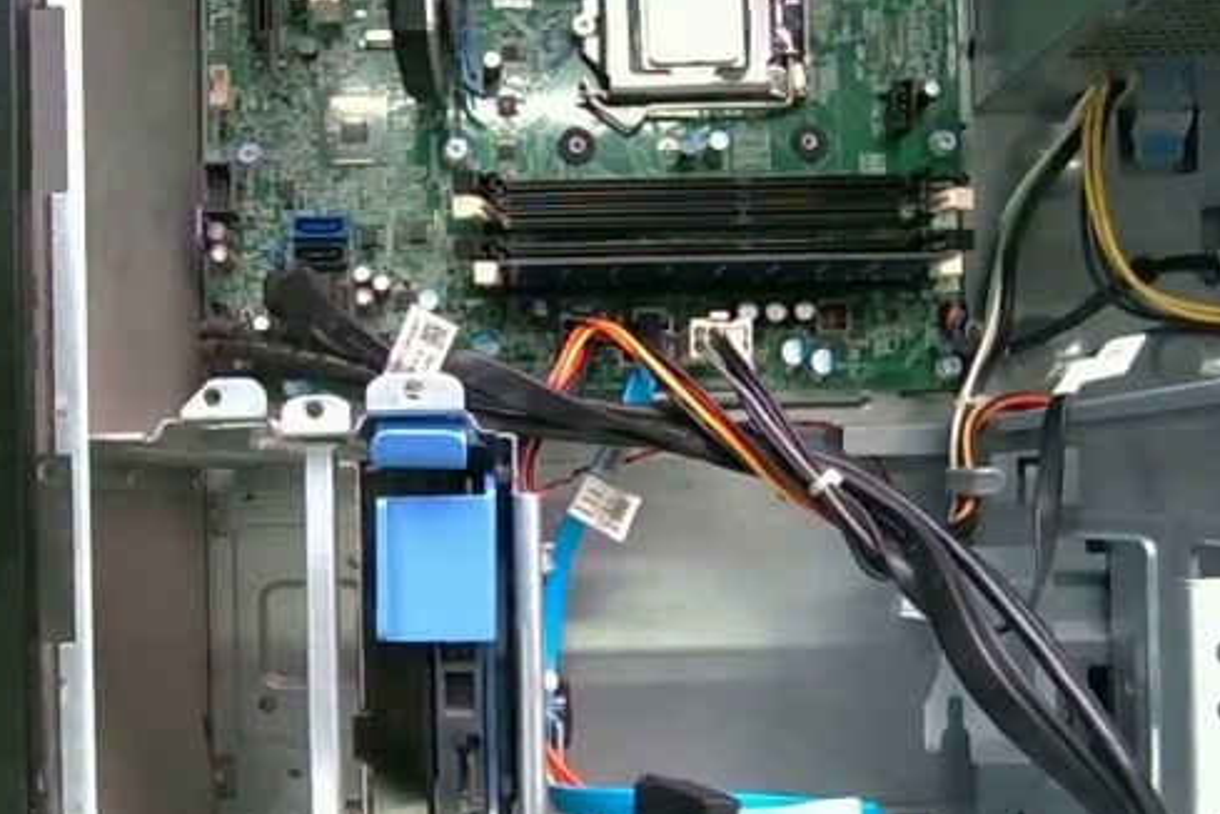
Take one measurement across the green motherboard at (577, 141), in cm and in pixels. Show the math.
Physical size ≈ 24.2 cm
Endpoints: (208, 141), (961, 141)
Apparent size = 961 - 208 = 753 px
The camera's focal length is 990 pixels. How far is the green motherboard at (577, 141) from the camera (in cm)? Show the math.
Depth = focal length × physical size / apparent size = 990 × 24.2 / 753 = 31.8 cm
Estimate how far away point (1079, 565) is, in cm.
31.8
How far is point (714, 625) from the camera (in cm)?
33.3
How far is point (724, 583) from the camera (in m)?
0.333
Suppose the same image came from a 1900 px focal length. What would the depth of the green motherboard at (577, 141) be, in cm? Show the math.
Depth = focal length × physical size / apparent size = 1900 × 24.2 / 753 = 61.1 cm
